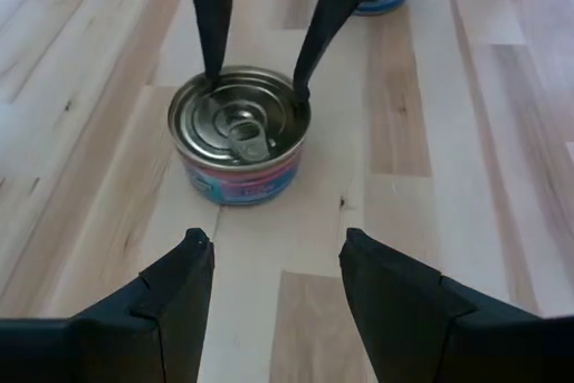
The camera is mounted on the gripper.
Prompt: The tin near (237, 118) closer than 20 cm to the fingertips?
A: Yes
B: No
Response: A: Yes

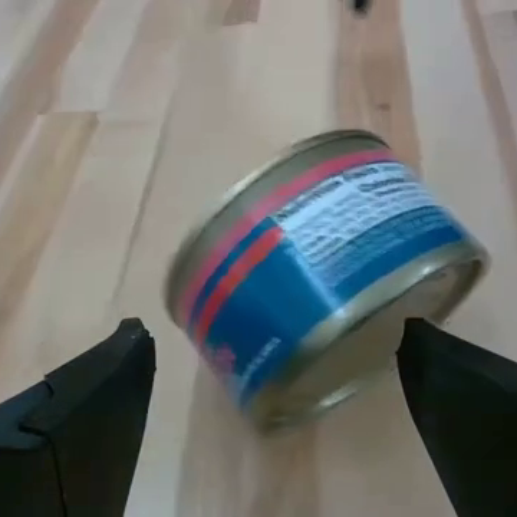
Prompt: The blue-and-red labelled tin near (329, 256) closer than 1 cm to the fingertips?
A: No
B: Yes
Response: A: No

